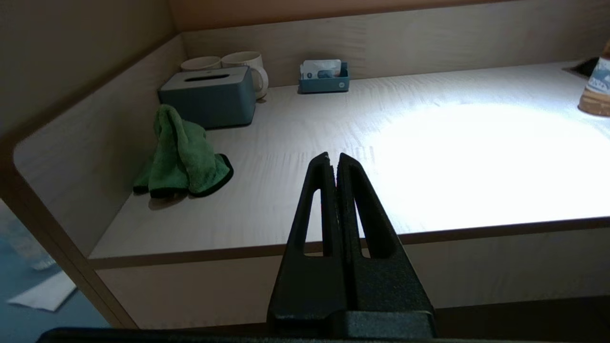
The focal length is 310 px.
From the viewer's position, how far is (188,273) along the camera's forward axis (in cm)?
38.4

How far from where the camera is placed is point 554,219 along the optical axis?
0.360 m

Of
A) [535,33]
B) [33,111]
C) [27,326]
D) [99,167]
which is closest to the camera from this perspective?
[33,111]

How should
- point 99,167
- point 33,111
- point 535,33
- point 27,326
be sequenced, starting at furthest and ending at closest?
1. point 535,33
2. point 27,326
3. point 99,167
4. point 33,111

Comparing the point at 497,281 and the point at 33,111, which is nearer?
the point at 33,111

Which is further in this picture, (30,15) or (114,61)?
(114,61)

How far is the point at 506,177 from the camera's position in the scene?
429 millimetres

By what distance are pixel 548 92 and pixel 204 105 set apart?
70.1cm

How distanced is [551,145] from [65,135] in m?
0.671

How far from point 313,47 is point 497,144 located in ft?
1.489

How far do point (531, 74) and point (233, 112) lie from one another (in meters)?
0.688

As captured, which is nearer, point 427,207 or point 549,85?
point 427,207

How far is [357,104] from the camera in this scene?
0.666 metres

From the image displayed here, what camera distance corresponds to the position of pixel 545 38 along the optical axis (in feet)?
2.442

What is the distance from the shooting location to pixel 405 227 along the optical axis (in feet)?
1.209

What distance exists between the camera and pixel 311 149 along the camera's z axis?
1.732 feet

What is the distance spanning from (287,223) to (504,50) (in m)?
0.729

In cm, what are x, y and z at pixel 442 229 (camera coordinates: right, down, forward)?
(16.0, 6.3, 36.3)

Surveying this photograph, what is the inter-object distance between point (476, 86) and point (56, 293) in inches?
38.39

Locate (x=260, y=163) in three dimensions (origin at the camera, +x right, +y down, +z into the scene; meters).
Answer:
(-0.073, -0.019, 0.504)

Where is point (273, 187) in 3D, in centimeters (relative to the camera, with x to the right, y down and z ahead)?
(-4.6, 1.7, 45.2)

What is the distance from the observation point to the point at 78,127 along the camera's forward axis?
1.209 ft

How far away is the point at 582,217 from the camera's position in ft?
1.181
